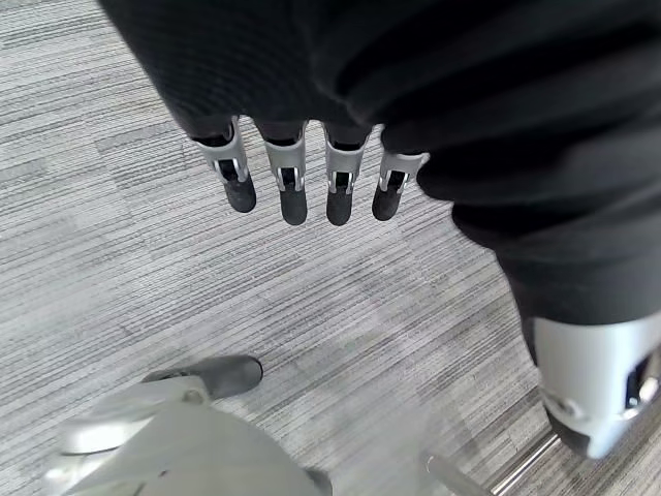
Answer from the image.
Judging by eye, the spot at pixel <221, 451> is 17 centimeters from the camera.
The distance from the camera to the spot at pixel <419, 479> comes out to 55 centimeters.
The camera sees the spot at pixel <218, 20> at a depth of 6 centimeters.
Along the optical axis, the spot at pixel <461, 396> is offset behind the spot at pixel <463, 223> by 52 centimeters.
The spot at pixel <195, 443> is at a depth of 18 centimeters.
Looking through the camera, the spot at pixel <1, 276> is about 44 centimeters away.
